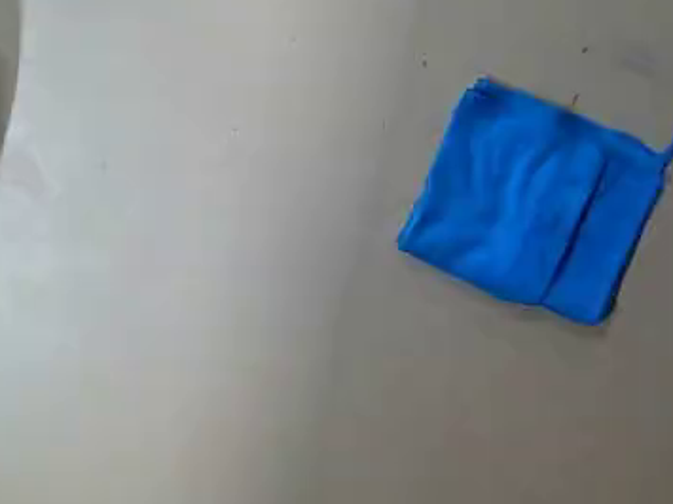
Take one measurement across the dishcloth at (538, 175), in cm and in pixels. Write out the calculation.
True size ≈ 17.2 cm
Edge pixels: (443, 134), (647, 222)
Size in pixels = √((647 - 443)² + (222 - 134)²) = 222 px
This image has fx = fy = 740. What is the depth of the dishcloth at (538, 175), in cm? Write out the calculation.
Distance = focal length · true size / size in pixels = 740 · 17.2 / 222 = 57.3 cm
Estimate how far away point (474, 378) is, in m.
0.60
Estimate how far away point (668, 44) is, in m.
0.55
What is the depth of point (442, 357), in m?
0.60
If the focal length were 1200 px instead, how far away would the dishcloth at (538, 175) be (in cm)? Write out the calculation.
Distance = focal length · true size / size in pixels = 1200 · 17.2 / 222 = 93.0 cm
